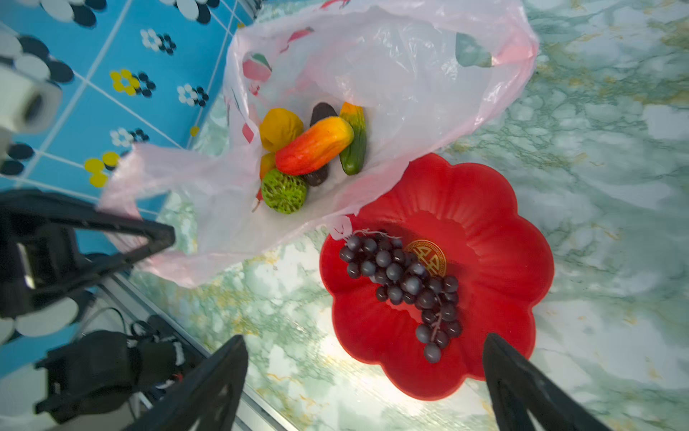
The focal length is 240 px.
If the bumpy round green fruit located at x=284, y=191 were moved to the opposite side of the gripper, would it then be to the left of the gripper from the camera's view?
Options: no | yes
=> no
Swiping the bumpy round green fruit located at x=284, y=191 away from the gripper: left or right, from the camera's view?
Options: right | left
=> left
